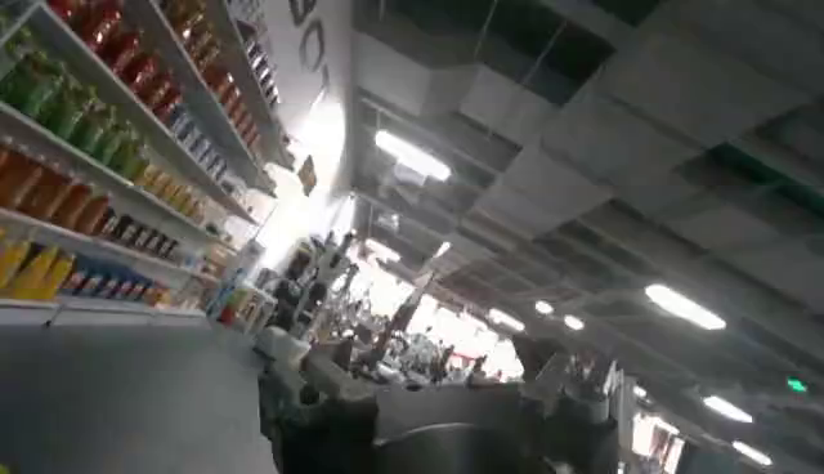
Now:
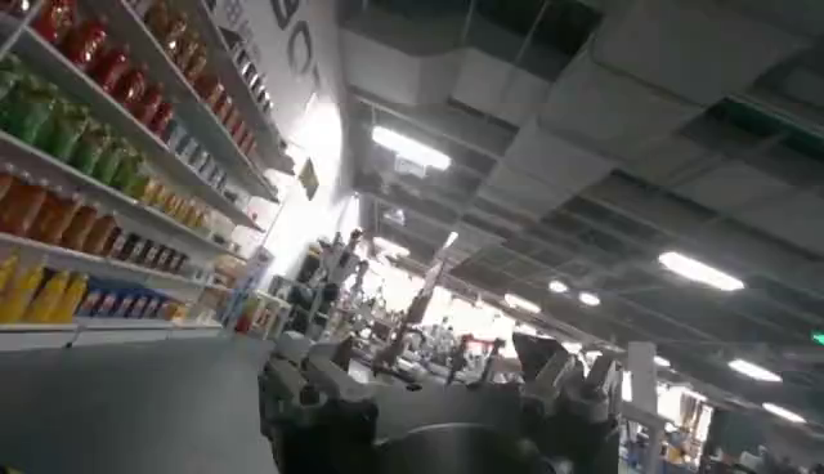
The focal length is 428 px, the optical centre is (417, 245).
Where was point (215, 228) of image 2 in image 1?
[209, 217]
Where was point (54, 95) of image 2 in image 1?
[62, 72]
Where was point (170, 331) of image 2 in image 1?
[152, 317]
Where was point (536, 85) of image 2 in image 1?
[542, 108]
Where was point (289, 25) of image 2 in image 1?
[304, 22]
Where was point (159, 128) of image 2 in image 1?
[164, 113]
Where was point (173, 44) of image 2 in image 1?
[187, 32]
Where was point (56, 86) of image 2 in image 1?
[64, 63]
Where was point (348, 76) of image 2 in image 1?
[357, 78]
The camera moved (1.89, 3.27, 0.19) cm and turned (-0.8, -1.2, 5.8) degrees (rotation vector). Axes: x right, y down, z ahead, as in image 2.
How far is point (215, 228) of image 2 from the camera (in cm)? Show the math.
Same point in image 1: (209, 217)
Lens distortion: small
Without the rotation = (209, 217) rotated by (0.8, 1.2, -5.8) degrees = (218, 232)
Shift in y = 232 - 228 = 4 px, too small to triangulate
Depth: about 376.4 cm
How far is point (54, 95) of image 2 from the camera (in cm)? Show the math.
Same point in image 1: (62, 72)
Lens distortion: small
Without the rotation = (62, 72) rotated by (0.8, 1.2, -5.8) degrees = (59, 104)
Shift in y = 104 - 95 = 9 px, too small to triangulate
Depth: about 151.6 cm
